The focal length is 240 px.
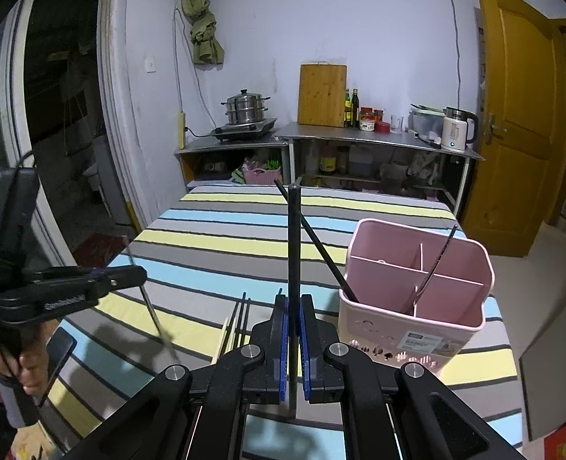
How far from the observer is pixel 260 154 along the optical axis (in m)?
1.35

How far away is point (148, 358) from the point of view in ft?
0.85

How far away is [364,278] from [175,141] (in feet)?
4.87

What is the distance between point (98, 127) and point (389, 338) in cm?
303.6

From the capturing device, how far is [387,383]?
5.9cm

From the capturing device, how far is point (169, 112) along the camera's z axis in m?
1.24

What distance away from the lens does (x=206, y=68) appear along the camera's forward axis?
4.794 ft

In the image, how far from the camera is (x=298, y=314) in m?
0.10

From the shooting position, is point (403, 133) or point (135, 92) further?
point (403, 133)

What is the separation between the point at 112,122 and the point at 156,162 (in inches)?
14.96

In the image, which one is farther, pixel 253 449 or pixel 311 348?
pixel 253 449

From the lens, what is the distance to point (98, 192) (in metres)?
2.36

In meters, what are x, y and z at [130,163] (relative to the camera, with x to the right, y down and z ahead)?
(-0.850, -0.379, 1.125)

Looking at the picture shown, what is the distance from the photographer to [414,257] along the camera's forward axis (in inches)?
9.39

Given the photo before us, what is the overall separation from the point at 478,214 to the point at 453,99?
78.9 centimetres

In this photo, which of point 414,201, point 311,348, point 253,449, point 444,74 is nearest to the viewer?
point 311,348

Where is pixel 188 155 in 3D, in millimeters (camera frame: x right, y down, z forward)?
(-608, -485, 1442)
